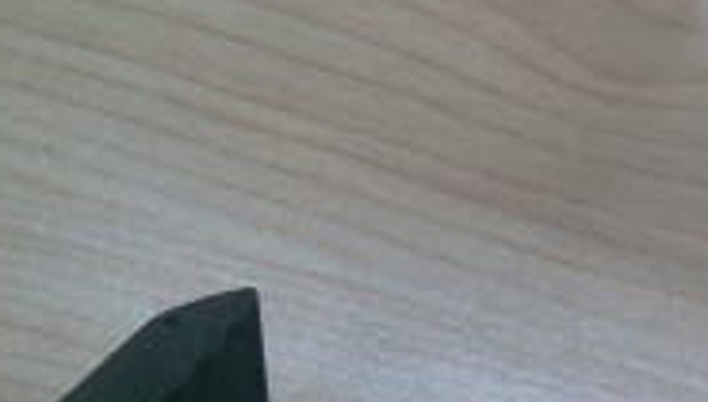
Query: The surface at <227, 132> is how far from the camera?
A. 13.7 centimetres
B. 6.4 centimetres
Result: A
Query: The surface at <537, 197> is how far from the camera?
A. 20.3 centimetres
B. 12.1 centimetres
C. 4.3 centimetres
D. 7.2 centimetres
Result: B
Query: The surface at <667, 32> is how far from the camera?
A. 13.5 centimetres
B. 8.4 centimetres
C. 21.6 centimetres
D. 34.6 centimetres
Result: A
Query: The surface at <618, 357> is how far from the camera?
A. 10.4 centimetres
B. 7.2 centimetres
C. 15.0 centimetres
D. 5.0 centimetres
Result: A
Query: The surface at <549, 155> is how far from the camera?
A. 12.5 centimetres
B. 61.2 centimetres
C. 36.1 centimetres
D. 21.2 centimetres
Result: A
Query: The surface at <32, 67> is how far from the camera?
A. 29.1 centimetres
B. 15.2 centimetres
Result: B
